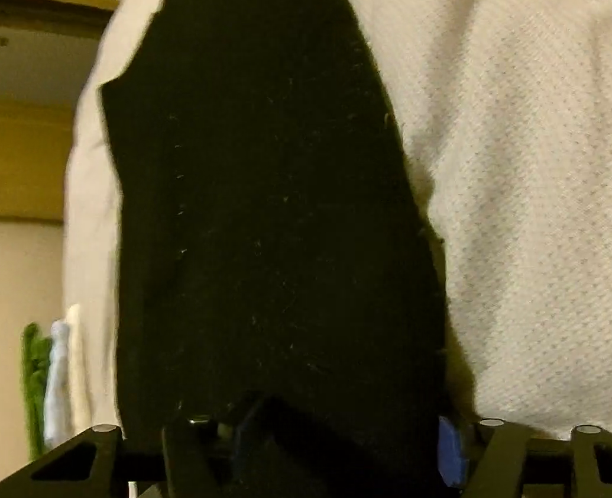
Operator: How far does pixel (491, 393) lie from the point of view of this shot?
A. 0.32m
B. 0.16m
C. 0.11m
D. 0.22m
Robot: C
Operator: What depth does the camera see pixel (45, 228) at?
A. 2.83m
B. 1.99m
Robot: B
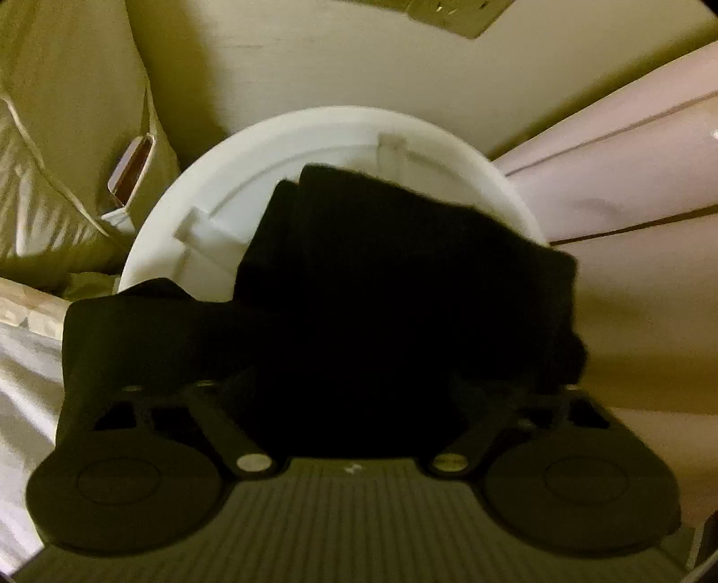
Operator: How far does pixel (345, 147) lie from the point of view of this shot?
A. 0.72m
B. 0.48m
C. 0.32m
D. 1.09m
Robot: C
Operator: What depth does the camera see pixel (403, 35) at?
A. 0.45m
B. 0.27m
Robot: B
